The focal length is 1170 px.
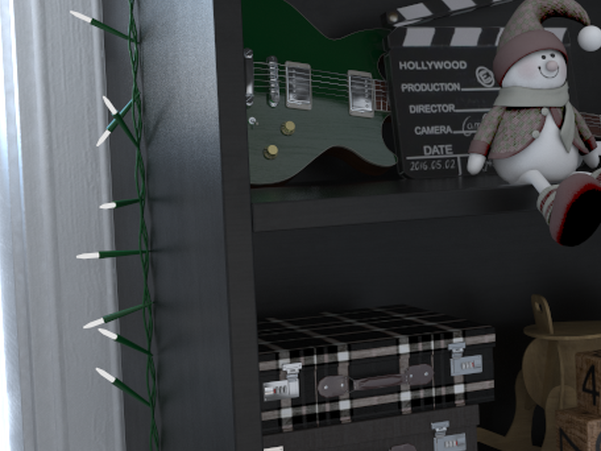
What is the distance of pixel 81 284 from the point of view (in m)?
1.09

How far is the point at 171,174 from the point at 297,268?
294 millimetres

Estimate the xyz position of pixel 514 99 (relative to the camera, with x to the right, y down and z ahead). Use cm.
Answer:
(16, -9, 84)

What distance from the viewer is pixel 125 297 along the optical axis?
3.43 feet

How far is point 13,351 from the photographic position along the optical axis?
3.71 ft

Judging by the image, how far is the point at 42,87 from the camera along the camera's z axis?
107cm

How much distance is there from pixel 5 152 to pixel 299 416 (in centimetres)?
40

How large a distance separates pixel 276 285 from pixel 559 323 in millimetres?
294

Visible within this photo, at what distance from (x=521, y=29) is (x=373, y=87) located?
254 mm

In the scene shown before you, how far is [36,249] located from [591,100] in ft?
1.98

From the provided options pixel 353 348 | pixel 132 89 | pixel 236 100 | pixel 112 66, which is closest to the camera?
pixel 236 100

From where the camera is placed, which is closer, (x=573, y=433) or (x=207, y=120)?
(x=207, y=120)

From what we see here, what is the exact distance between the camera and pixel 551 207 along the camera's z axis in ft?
2.62

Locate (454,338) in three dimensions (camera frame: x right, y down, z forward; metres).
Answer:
(0.12, 0.09, 0.94)

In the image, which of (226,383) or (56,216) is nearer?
(226,383)

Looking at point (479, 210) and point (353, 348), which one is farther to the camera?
point (353, 348)

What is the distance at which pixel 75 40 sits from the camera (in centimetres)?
108

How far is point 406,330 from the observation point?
37.8 inches

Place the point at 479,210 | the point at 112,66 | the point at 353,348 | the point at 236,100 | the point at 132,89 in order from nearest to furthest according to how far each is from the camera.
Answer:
the point at 236,100
the point at 479,210
the point at 353,348
the point at 132,89
the point at 112,66

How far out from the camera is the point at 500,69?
85 cm

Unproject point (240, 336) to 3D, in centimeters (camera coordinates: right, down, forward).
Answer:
(-4, 7, 77)

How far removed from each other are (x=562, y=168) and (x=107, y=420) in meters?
0.50

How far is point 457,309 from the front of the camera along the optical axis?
3.95ft
